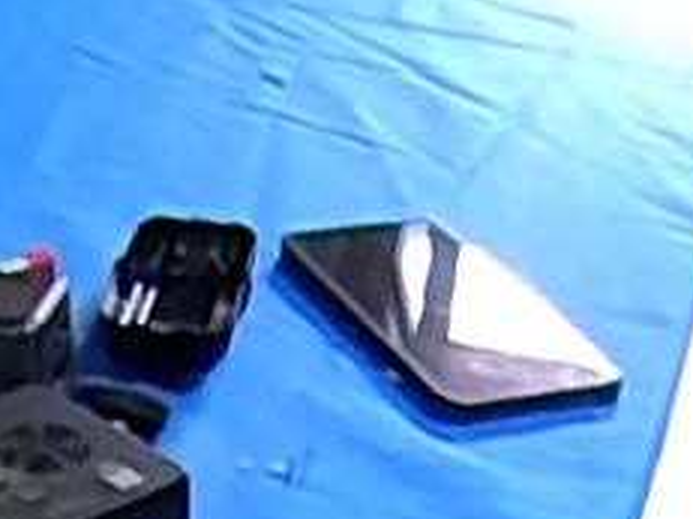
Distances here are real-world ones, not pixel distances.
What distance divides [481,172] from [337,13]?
242 mm

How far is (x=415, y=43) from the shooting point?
114.4cm

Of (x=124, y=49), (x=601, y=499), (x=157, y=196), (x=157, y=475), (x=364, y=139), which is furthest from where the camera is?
(x=124, y=49)

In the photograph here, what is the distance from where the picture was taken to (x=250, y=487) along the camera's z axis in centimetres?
67.4

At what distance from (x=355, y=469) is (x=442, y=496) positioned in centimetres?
3.2

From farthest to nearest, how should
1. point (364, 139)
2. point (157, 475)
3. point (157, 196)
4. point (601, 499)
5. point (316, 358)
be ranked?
point (364, 139) > point (157, 196) > point (316, 358) > point (601, 499) > point (157, 475)

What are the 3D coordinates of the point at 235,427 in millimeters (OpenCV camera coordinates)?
(-40, 60, 709)

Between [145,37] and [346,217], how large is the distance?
0.284 meters

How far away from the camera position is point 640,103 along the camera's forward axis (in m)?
1.064

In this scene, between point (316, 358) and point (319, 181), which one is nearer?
point (316, 358)

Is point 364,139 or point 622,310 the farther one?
point 364,139

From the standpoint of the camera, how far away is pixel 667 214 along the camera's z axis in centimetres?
93.9

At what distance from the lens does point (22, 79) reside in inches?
41.06

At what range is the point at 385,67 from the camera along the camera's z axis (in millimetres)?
1104

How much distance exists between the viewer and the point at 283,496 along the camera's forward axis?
26.39 inches

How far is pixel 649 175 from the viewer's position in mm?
975

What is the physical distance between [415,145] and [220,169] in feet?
0.373

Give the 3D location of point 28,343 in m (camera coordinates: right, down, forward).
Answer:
(-0.105, 0.028, 0.647)

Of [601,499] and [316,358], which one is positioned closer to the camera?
[601,499]

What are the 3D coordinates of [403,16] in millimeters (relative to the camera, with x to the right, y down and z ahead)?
(34, -145, 1185)

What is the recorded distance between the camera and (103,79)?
3.440ft

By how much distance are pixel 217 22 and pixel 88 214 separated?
301 mm

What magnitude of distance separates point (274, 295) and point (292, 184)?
132 mm
